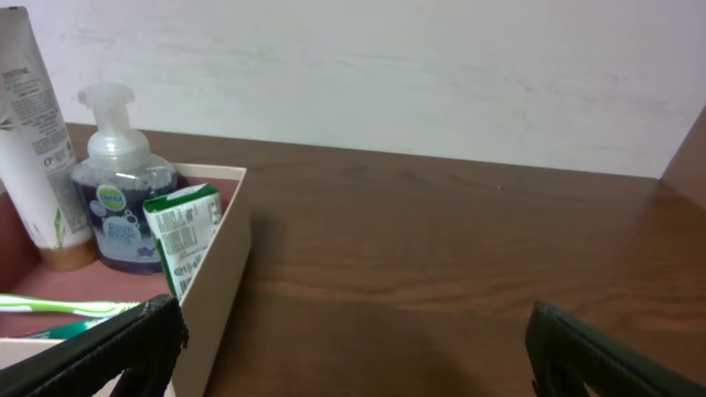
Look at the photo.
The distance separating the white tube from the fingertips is 11.9 inches.
